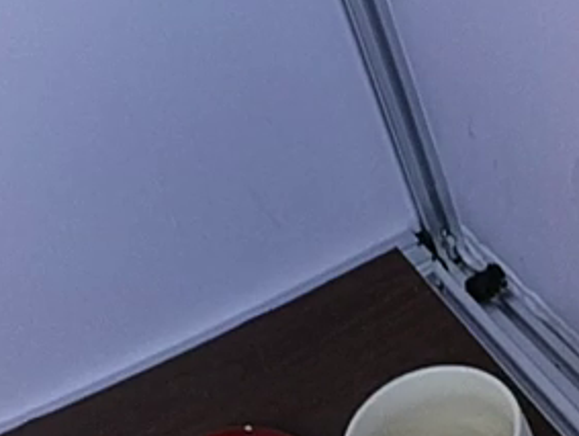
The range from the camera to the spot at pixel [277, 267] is 628 mm.
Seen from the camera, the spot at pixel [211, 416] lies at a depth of 525 mm.
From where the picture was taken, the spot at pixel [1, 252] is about 561 mm away.
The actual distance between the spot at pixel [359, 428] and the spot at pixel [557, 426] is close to 139 mm.
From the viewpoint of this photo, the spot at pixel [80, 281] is 588 mm away.
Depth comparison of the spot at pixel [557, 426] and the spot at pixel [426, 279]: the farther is the spot at pixel [426, 279].
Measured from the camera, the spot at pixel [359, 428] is 345 mm away.
